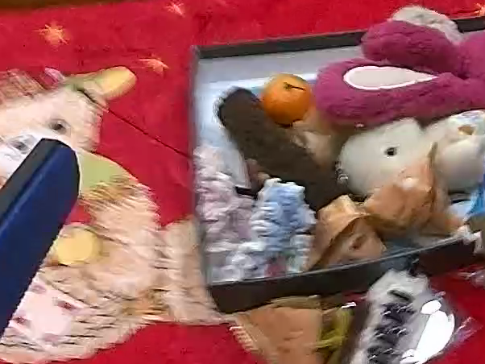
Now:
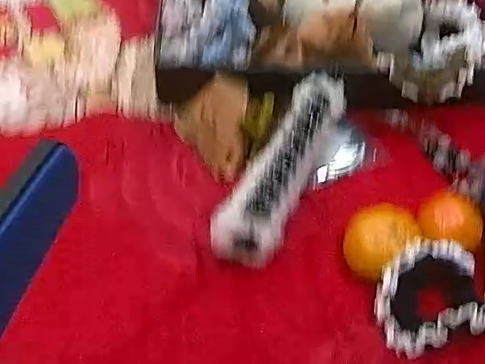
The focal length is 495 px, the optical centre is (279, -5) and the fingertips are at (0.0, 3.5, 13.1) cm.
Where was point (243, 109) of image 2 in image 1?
[317, 327]
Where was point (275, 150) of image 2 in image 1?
out of view
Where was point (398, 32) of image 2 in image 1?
[475, 175]
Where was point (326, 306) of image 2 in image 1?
out of view
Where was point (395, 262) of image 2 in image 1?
out of view
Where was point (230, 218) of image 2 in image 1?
out of view
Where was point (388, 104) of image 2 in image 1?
[472, 261]
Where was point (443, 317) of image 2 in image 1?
out of view
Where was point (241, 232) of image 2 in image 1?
out of view
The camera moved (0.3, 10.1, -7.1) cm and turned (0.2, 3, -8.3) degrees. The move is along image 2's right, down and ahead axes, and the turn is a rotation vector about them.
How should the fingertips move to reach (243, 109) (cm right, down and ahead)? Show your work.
Match in image 1: (317, 327)
Lens distortion: too large to triangulate
Depth by eye ≈ 27.7 cm
Right of the camera = (x − centre x) × depth ÷ focal length = (243 − 279) × 27.7 ÷ 495 = -2.0 cm
Down from the camera = (y − centre y) × depth ÷ focal length = (109 − (-5)) × 27.7 ÷ 495 = 6.4 cm
Offset = (right, down, depth) − fingertips = (-2.0, 6.4, 27.7) − (0.0, 3.5, 13.1) = (-2.0, 2.9, 14.6) cm
Between the fingers? no
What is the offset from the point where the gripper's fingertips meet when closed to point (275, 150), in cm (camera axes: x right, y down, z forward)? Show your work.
Match in image 1: out of view, so can't triangulate
Depth by eye ≈ 25.7 cm
Right of the camera ≈ -0.2 cm
Down from the camera ≈ 8.3 cm
Offset = (right, down, depth) − fingertips = (-0.2, 8.3, 25.7) − (0.0, 3.5, 13.1) = (-0.2, 4.8, 12.6) cm
Between the fingers? no
